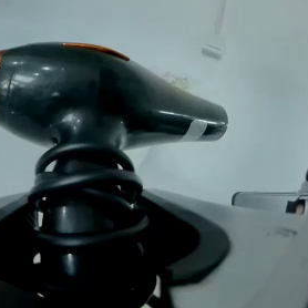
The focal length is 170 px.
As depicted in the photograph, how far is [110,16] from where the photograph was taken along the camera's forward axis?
677mm

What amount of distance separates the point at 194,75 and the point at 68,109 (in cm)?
74.9

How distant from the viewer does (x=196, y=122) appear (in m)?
0.163

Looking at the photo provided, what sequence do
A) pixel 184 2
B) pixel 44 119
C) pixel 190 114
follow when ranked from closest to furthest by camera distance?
pixel 44 119 < pixel 190 114 < pixel 184 2

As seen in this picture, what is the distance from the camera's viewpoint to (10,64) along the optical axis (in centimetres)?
6.6

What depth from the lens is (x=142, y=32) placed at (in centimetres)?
69.5

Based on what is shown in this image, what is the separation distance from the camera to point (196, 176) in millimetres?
811

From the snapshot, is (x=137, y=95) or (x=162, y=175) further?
(x=162, y=175)

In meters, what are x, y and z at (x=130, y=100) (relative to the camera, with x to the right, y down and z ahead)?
(-0.014, -0.035, 0.108)

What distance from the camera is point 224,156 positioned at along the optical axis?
0.788 metres

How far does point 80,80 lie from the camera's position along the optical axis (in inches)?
3.40

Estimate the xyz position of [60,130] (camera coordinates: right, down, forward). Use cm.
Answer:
(-5.6, -1.3, 9.1)

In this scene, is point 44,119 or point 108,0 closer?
point 44,119

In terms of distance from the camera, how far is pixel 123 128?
4.43 inches

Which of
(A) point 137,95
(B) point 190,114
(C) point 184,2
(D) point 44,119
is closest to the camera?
(D) point 44,119

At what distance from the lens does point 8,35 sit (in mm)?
700

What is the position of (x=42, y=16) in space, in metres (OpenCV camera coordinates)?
(-0.649, -0.900, 0.675)

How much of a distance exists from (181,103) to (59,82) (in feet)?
0.329

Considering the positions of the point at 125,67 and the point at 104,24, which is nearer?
the point at 125,67

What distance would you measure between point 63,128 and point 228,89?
2.600ft

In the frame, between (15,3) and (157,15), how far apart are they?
3.854 feet

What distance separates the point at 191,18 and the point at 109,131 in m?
0.859
